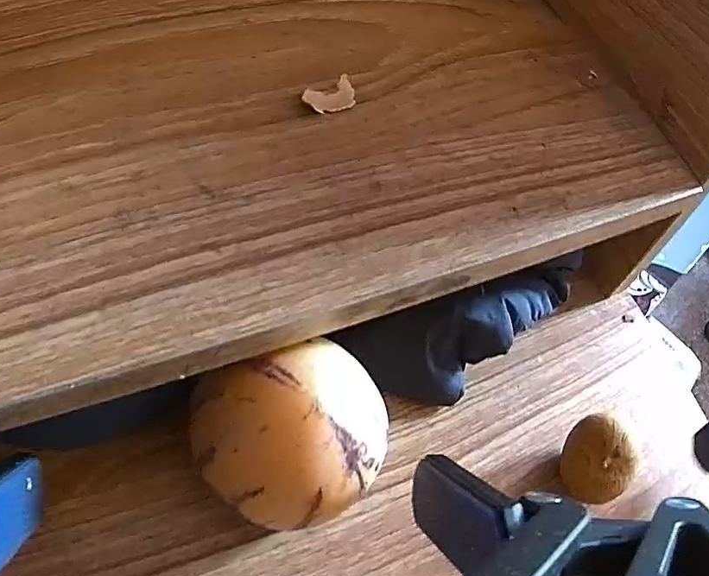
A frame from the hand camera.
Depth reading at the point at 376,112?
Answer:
Around 16.7 centimeters
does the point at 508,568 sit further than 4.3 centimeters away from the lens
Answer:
Yes
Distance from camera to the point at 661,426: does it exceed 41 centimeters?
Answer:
No
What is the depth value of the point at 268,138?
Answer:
Around 15.4 centimeters
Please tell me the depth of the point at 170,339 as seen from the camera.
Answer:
Around 12.1 centimeters
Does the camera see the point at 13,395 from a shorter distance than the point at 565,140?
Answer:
Yes
